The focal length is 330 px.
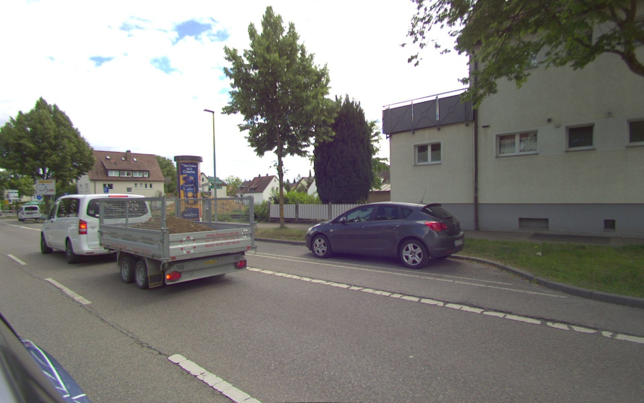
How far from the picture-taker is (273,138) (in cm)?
1568

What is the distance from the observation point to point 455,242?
23.9 feet

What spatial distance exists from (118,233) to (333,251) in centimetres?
525

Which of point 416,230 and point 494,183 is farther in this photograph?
point 494,183

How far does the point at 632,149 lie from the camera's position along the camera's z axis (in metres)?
9.72

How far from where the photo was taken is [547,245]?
823 centimetres

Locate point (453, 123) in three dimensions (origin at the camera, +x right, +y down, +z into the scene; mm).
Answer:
(5332, -2895, 13012)

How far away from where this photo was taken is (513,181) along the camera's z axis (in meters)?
11.7

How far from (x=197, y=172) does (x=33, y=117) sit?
28092 millimetres

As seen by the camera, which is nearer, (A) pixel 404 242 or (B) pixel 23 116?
(A) pixel 404 242

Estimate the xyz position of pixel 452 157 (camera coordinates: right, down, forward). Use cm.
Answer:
(530, -164, 1308)

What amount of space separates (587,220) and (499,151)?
3430 millimetres

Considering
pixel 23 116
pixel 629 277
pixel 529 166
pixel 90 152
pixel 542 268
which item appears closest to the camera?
pixel 629 277

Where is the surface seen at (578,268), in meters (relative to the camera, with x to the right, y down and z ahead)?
(5.11, 1.29, 6.55)

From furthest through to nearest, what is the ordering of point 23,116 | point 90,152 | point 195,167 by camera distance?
1. point 90,152
2. point 23,116
3. point 195,167

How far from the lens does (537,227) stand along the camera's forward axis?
1144 cm

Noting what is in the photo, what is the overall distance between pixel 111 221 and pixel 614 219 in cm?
1415

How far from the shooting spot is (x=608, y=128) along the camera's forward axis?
1006cm

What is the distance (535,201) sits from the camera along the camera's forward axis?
11.3 m

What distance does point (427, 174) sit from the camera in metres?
13.7

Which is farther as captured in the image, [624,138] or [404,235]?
[624,138]

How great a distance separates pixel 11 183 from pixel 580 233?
224ft

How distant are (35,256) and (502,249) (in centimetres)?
1365
